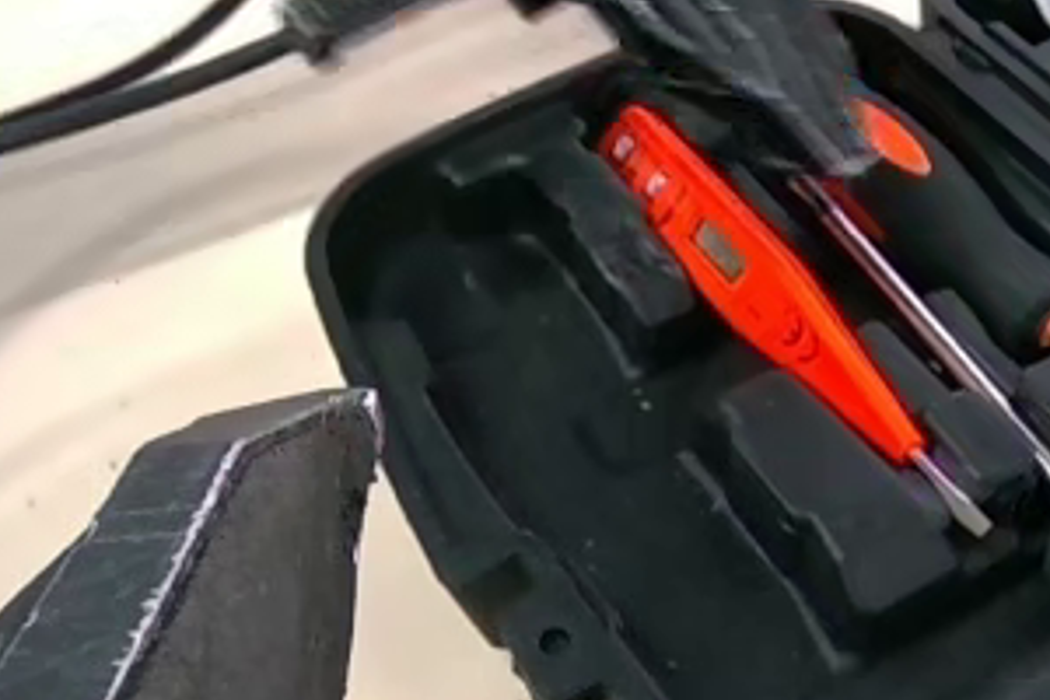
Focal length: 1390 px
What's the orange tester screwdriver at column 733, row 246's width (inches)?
0.6 in

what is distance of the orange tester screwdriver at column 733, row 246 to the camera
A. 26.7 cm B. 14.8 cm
A

